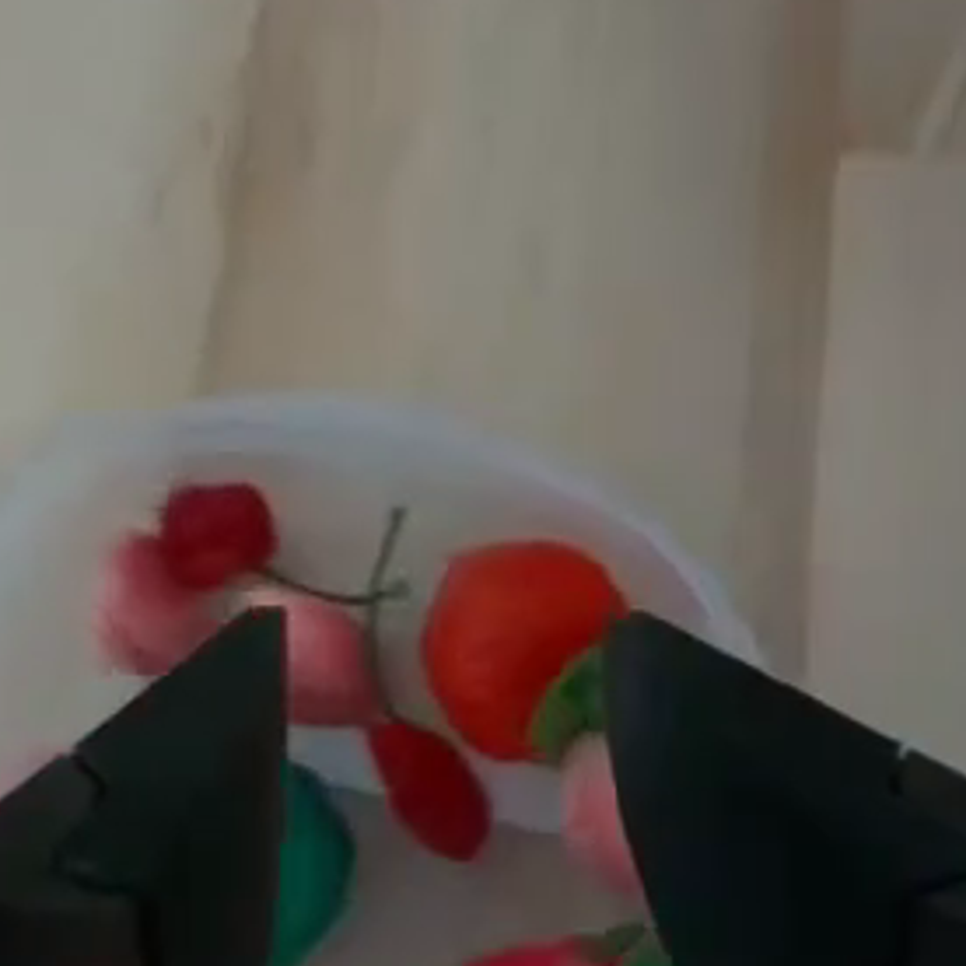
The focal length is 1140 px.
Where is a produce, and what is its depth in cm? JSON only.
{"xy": [519, 638], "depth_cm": 19.7}
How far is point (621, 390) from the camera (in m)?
0.245
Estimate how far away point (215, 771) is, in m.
0.074
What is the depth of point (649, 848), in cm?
9.4
